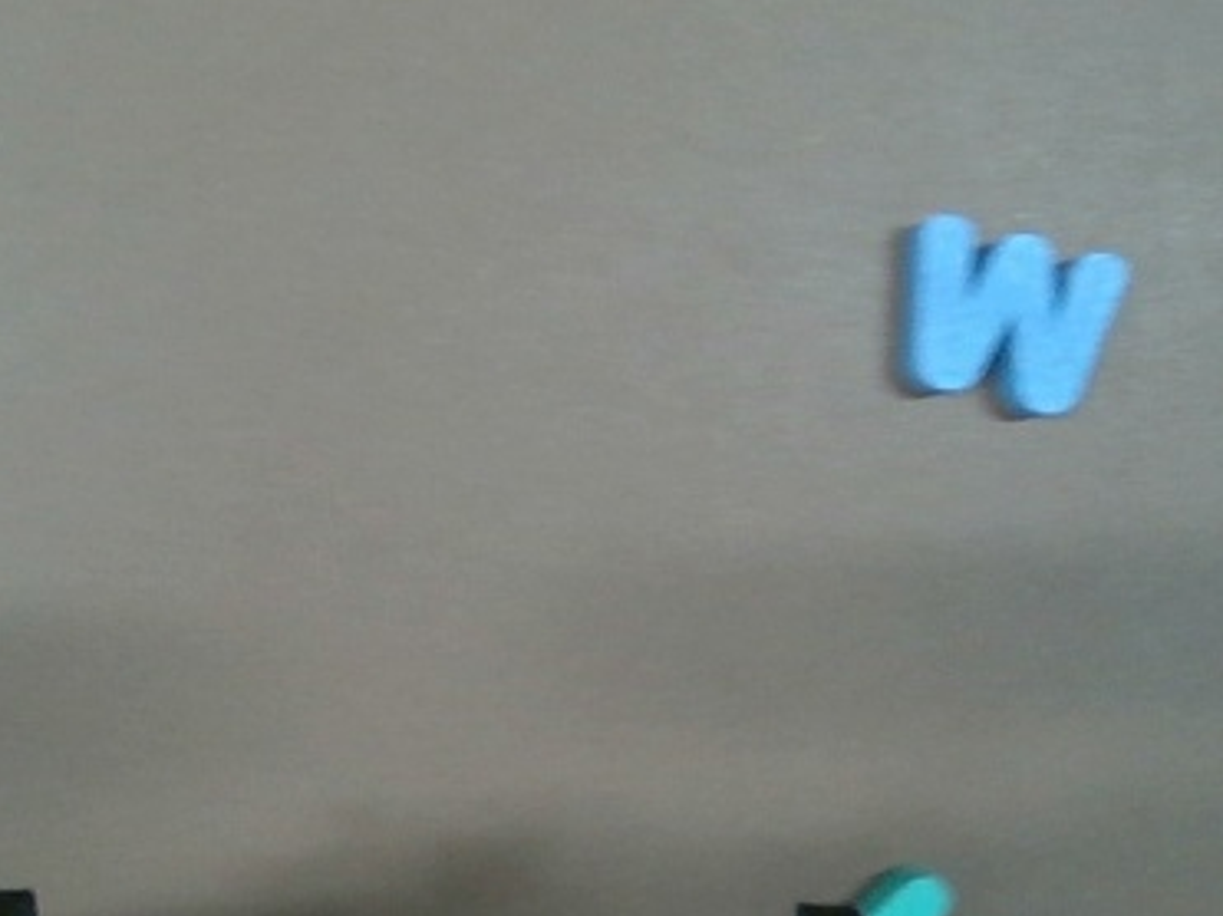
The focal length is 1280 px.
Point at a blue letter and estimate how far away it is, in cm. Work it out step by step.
Pixel: (990, 311)
Edges: (910, 296), (1102, 343)
Apparent span = sqrt((1102 - 910)**2 + (343 - 296)**2) = 198 px
True span ~ 3.7 cm
Depth = focal length * true span / apparent span = 1280 * 3.7 / 198 = 23.9 cm
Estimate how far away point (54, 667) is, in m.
0.221
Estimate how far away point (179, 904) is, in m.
0.223
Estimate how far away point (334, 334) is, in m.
0.225
